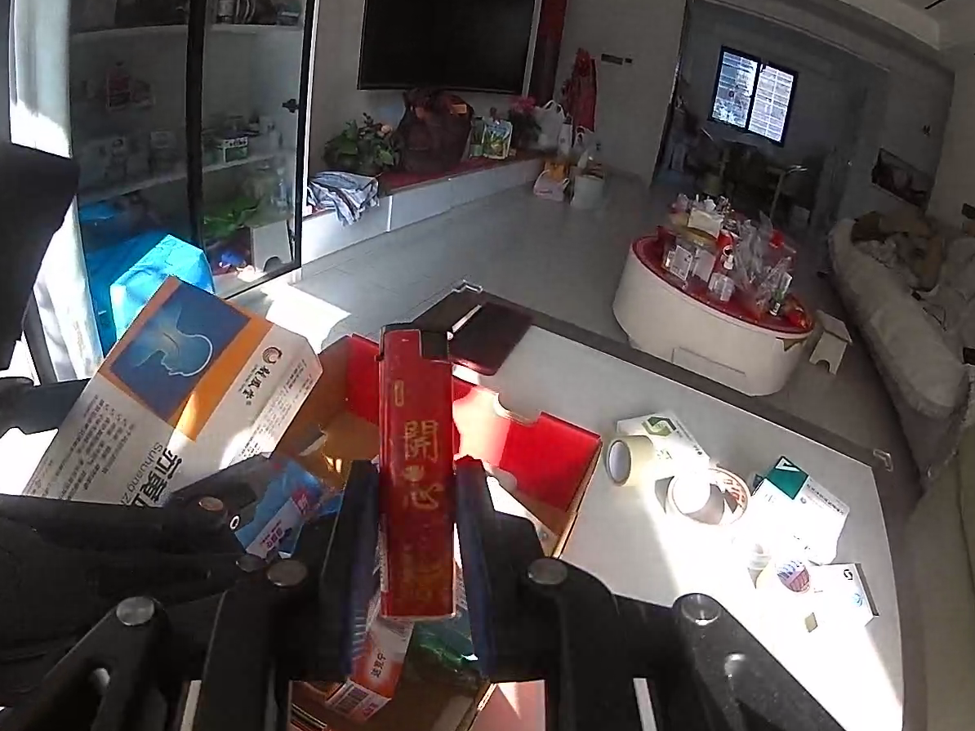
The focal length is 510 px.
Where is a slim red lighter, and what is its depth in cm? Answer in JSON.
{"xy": [416, 447], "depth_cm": 11.8}
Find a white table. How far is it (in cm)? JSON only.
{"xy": [636, 567], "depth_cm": 36.7}
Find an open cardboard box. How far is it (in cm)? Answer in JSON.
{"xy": [549, 464], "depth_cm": 39.8}
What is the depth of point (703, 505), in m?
0.426
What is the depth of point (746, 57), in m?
3.947
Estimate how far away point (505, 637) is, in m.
0.064
